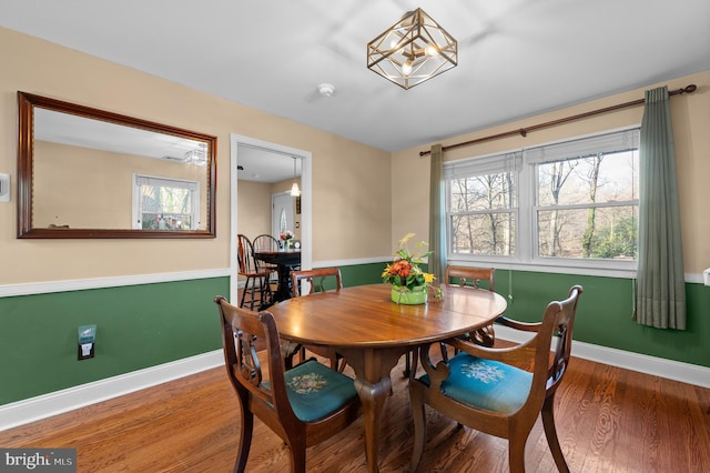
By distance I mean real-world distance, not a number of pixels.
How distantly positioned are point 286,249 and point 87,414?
3018 millimetres

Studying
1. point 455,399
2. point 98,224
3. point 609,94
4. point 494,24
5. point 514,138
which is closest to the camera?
point 455,399

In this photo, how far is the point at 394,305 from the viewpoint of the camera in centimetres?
174

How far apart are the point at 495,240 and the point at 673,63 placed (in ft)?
6.54

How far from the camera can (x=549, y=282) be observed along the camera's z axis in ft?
10.0

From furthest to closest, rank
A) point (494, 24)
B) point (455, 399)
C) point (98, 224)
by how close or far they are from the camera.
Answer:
point (98, 224) > point (494, 24) > point (455, 399)

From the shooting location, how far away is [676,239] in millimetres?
2334

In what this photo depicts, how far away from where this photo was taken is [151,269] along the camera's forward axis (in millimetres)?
2373

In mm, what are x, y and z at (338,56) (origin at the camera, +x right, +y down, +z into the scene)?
(-114, -1276, 2109)

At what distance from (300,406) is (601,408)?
82.2 inches

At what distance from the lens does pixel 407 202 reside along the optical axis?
14.0 ft

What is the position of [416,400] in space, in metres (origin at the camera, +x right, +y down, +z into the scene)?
(0.29, 0.78, 1.43)

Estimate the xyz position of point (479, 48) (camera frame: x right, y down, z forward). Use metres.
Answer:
(0.85, -1.28, 2.02)

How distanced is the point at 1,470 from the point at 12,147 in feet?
5.89

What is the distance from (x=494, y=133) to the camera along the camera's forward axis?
3422 millimetres

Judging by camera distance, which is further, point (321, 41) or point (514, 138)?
point (514, 138)

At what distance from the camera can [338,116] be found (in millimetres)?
3137

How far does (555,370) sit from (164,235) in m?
2.72

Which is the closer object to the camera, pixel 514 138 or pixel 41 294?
pixel 41 294

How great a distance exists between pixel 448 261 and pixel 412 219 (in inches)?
31.2

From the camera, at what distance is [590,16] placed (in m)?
1.74

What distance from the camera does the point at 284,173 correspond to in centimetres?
621

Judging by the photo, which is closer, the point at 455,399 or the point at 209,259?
the point at 455,399
